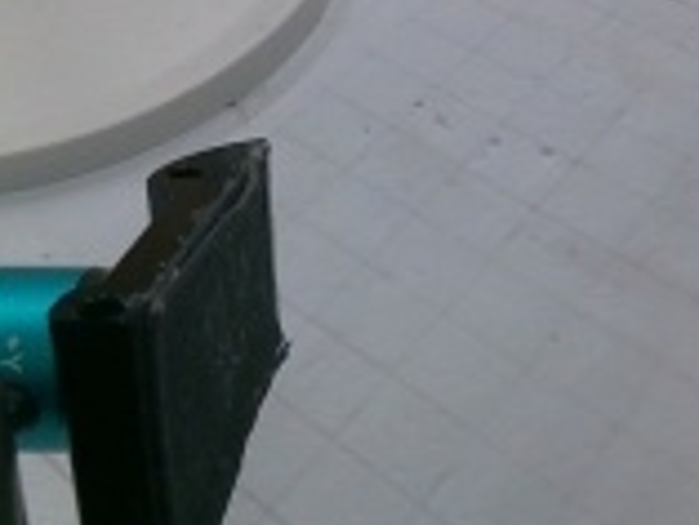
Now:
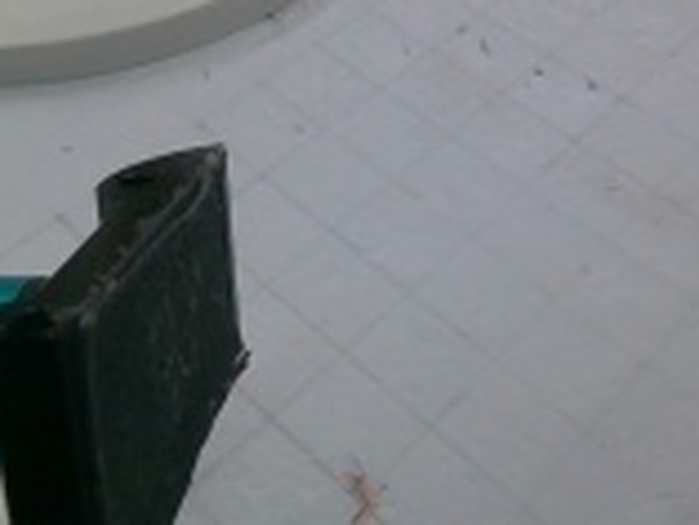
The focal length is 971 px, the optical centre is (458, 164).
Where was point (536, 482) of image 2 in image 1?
out of view
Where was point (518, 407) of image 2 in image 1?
[502, 478]
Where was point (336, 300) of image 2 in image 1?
[321, 387]
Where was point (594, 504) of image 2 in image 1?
out of view
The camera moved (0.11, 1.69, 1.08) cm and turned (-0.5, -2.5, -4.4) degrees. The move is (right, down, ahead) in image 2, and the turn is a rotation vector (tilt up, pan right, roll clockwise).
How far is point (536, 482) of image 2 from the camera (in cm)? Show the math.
Same point in image 1: out of view, so can't triangulate
Depth by eye ≈ 18.0 cm
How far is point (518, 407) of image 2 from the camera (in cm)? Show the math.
Same point in image 1: (502, 478)
Lens distortion: small
With the camera's turn undone = (502, 478) rotated by (0.5, 2.5, 4.4) degrees = (520, 473)
Parallax in y = 473 - 407 = 66 px
Pixels from centre = 473 - 164 = 309 px
Depth = (focal length * move down - pixels from centre * move ahead) / parallax = (971 * 1.69 - 309 * 1.08) / 66 = (1640.99 - 333.72) / 66 = 1307.27 / 66 = 19.8 cm
